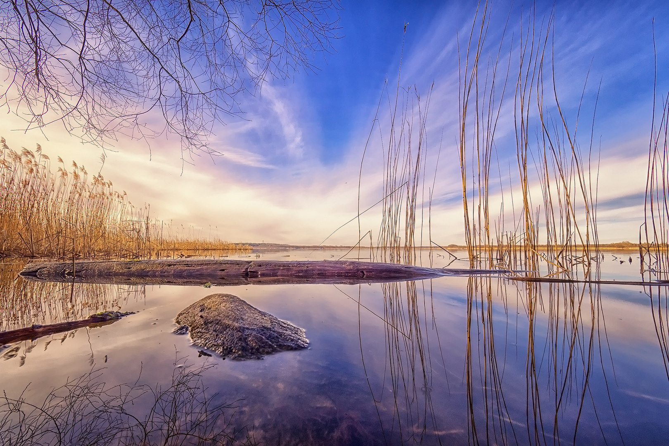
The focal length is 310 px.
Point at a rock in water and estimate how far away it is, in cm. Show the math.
Pixel: (239, 328)
Edges: (177, 315), (308, 343)
Span in the image = sqrt((308 - 177)**2 + (343 - 315)**2) = 134 px
Physical span ~ 46.1 cm
Depth = focal length * physical span / span in the image = 310 * 46.1 / 134 = 106.6 cm
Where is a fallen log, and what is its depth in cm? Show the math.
Pixel: (233, 272)
Edges: (22, 272), (501, 272)
Span in the image = 501 - 22 = 479 px
Physical span ~ 405.9 cm
Depth = focal length * physical span / span in the image = 310 * 405.9 / 479 = 262.7 cm
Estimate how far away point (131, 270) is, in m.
2.715
